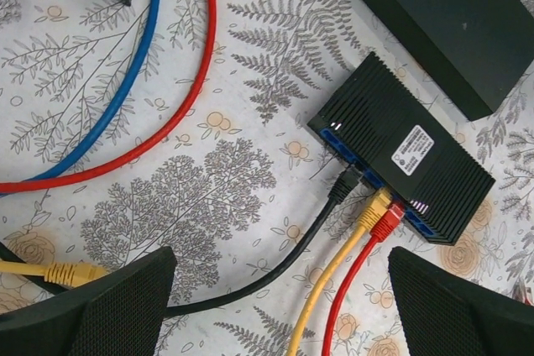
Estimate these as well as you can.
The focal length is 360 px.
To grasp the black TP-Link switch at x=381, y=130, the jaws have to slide right.
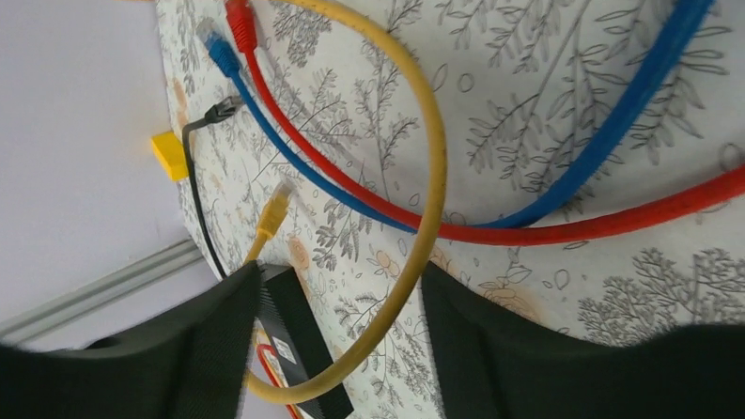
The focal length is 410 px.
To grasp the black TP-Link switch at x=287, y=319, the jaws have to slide left.
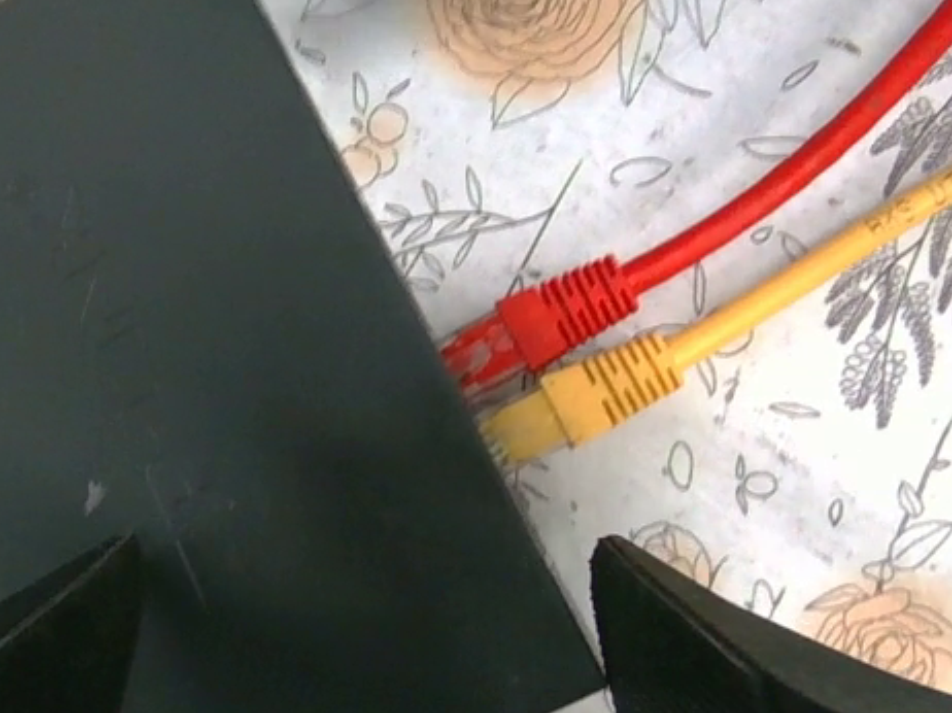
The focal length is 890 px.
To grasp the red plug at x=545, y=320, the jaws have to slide right.
